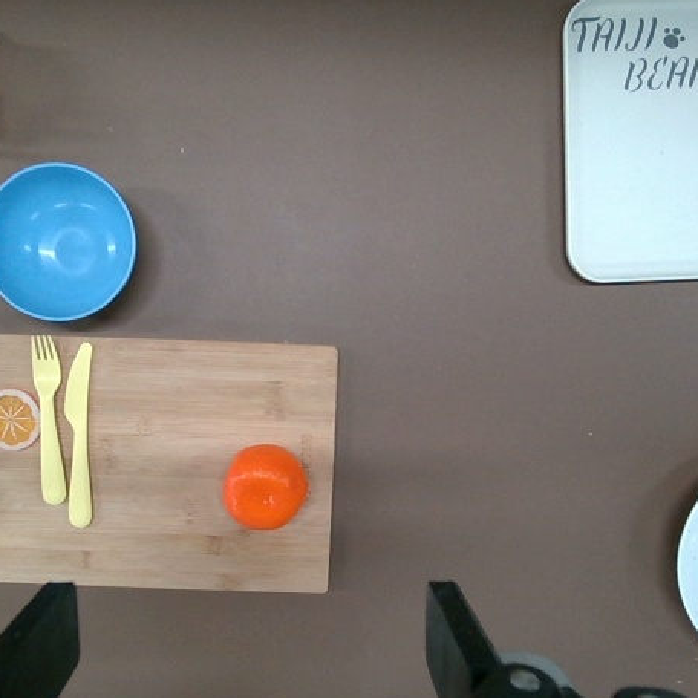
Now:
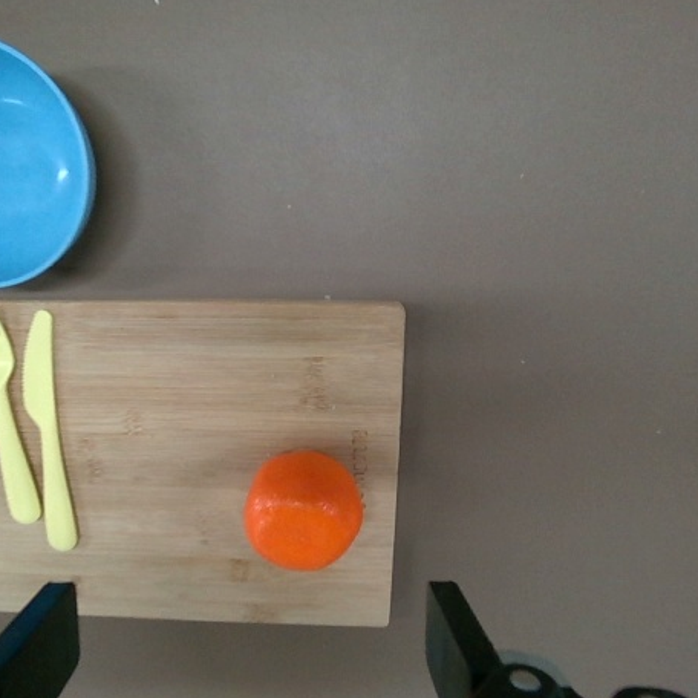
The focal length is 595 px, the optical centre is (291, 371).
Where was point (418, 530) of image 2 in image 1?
[349, 516]
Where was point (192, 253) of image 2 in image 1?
[194, 308]
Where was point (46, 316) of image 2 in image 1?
[88, 346]
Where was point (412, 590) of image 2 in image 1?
[346, 563]
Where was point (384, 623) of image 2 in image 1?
[324, 590]
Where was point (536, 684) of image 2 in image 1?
on the gripper
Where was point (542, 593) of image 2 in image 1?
[442, 568]
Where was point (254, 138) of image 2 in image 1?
[240, 236]
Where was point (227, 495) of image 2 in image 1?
[209, 483]
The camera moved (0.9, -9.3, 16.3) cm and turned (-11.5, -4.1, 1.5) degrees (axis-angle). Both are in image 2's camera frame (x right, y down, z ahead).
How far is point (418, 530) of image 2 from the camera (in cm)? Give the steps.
In image 1: (349, 516)
Lens distortion: small
Corrected for the turn = (349, 516) rotated by (11.5, 4.1, -1.5) degrees = (392, 392)
Parallax in y = 392 - 530 = -138 px
Pixels from centre = 392 - 371 = 21 px
Depth = (focal length * move down - pixels from centre * move ahead) / parallax = (595 * (-9.3) - 21 * 16.3) / (-138) = (-5533.5 - 342.3) / (-138) = -5875.8 / (-138) = 42.6 cm
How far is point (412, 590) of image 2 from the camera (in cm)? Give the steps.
In image 1: (346, 563)
Lens distortion: small
Corrected for the turn = (346, 563) rotated by (11.5, 4.1, -1.5) degrees = (389, 437)
Parallax in y = 437 - 590 = -153 px
Pixels from centre = 437 - 371 = 66 px
Depth = (focal length * move down - pixels from centre * move ahead) / parallax = (595 * (-9.3) - 66 * 16.3) / (-153) = (-5533.5 - 1075.8) / (-153) = -6609.3 / (-153) = 43.2 cm
